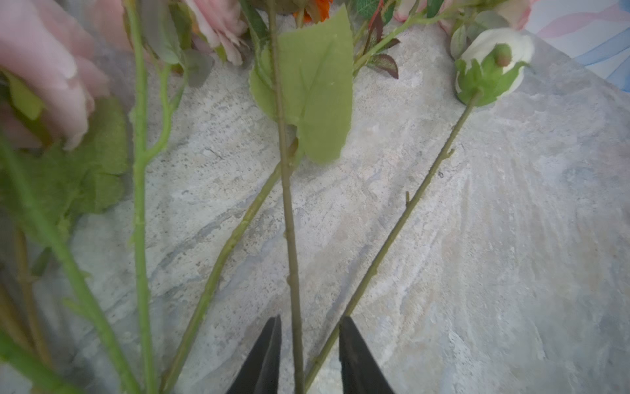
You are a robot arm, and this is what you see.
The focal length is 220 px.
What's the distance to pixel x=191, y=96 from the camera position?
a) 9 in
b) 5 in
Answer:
b) 5 in
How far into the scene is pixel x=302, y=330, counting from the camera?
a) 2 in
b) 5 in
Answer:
b) 5 in
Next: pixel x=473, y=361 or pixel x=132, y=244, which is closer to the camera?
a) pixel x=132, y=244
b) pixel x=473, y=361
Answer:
a) pixel x=132, y=244
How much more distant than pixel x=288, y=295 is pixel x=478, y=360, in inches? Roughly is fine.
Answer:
1 in
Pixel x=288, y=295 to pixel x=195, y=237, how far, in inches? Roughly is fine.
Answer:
2 in
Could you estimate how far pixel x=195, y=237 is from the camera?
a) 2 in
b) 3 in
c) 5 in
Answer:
c) 5 in
